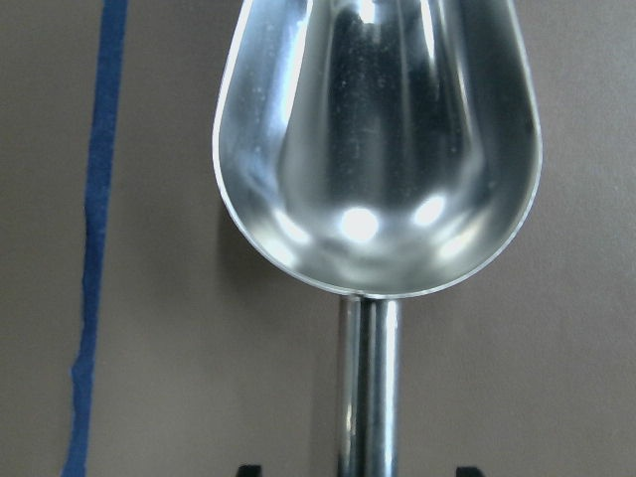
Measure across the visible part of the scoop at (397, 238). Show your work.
True size ≈ 8.3 cm
Endpoints: (247, 238), (512, 238)
Size in pixels = 512 - 247 = 265 px
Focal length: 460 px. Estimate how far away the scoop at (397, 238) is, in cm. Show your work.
Distance from the camera = focal length * true size / size in pixels = 460 * 8.3 / 265 = 14.4 cm
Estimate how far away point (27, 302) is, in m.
0.18
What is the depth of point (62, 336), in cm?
18.2
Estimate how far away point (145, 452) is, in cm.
18.3
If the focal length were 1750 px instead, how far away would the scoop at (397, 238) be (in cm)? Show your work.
Distance from the camera = focal length * true size / size in pixels = 1750 * 8.3 / 265 = 54.8 cm
